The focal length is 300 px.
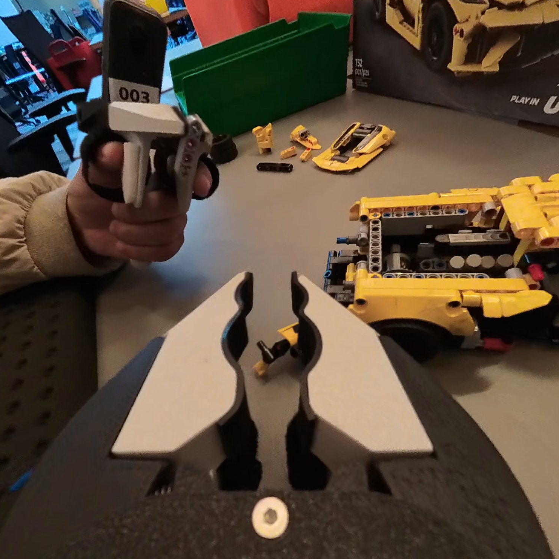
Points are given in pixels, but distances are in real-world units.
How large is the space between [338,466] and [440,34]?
518 mm

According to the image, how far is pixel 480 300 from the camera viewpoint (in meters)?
0.158

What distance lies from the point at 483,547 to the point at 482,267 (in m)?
0.173

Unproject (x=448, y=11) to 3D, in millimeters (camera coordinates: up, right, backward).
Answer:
(309, 197, -394)

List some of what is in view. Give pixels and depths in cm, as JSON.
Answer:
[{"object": "table", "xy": [548, 444], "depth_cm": 14.7}, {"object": "printed box", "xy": [501, 25], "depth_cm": 35.3}, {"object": "yellow car model", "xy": [423, 291], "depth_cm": 16.8}, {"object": "green bin", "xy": [266, 76], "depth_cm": 51.4}]

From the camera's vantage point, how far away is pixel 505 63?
36.3 centimetres

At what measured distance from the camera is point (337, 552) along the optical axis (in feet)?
0.137

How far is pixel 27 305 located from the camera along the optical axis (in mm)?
294

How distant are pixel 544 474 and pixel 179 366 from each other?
180 millimetres

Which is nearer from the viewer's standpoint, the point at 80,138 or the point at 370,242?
the point at 370,242

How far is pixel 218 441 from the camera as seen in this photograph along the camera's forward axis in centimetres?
6.5

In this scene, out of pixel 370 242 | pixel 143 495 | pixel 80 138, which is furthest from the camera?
pixel 80 138

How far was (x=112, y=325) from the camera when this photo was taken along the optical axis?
281mm

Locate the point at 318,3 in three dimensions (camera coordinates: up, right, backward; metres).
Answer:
(0.551, 0.077, -0.682)

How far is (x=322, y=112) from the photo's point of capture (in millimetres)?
544

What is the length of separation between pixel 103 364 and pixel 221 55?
2.138ft

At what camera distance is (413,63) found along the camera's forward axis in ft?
1.504
